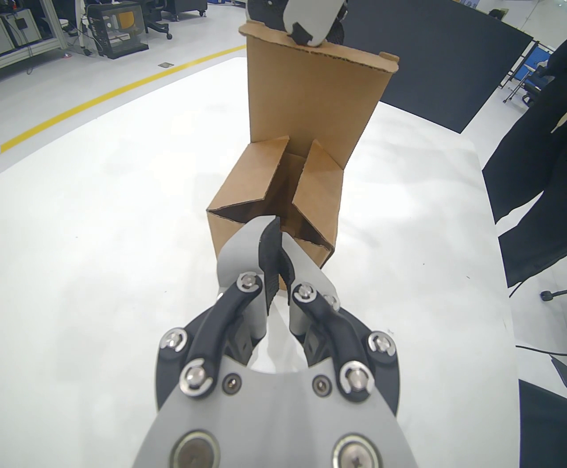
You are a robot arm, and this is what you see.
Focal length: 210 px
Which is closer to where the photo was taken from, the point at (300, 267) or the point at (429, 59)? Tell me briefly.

Going with the point at (300, 267).

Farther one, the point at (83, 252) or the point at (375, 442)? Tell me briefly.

Probably the point at (83, 252).

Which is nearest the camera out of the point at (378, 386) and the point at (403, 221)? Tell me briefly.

The point at (378, 386), by the look of it.

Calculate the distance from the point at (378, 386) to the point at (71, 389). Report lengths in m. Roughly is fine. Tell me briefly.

Approximately 0.19 metres.

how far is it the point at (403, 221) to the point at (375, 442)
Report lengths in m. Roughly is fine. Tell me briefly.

I get 0.26 metres.

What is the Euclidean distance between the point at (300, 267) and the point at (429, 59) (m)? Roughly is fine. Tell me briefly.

About 1.10 metres, straight-line.

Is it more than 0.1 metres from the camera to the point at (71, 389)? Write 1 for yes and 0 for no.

1

